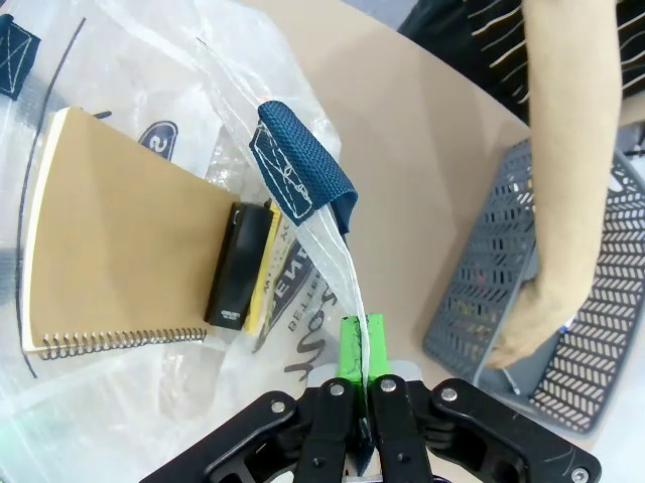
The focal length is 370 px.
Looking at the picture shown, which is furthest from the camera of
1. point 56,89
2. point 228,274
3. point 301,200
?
point 56,89

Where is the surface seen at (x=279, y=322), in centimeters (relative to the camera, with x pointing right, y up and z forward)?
(-3.6, -6.7, 34.6)

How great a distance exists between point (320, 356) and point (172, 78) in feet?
1.11

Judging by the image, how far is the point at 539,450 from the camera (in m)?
0.07

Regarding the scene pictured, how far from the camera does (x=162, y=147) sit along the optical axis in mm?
350

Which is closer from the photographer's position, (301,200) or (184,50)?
(301,200)

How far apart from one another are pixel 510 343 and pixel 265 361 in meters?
0.23

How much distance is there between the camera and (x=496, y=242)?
12.66 inches

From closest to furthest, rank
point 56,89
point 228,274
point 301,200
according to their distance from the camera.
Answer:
point 301,200
point 228,274
point 56,89

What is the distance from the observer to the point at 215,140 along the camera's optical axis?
1.167ft

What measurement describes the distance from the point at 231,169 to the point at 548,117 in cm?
28.9

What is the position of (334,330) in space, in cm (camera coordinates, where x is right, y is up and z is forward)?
(1.7, -7.7, 35.8)

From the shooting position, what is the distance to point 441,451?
97mm

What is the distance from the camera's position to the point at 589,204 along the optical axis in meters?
0.21

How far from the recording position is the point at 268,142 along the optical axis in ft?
0.50

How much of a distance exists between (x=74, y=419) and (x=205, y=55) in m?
0.44

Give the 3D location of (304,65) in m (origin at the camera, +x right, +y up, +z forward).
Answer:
(-0.013, 0.209, 0.376)

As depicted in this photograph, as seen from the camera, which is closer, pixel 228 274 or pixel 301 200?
pixel 301 200

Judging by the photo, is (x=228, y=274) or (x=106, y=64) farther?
(x=106, y=64)

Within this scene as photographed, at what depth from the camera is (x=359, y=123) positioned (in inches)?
14.79

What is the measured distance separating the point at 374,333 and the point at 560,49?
223mm

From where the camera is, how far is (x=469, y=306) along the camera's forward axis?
1.043ft

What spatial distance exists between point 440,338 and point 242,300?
19.4 centimetres
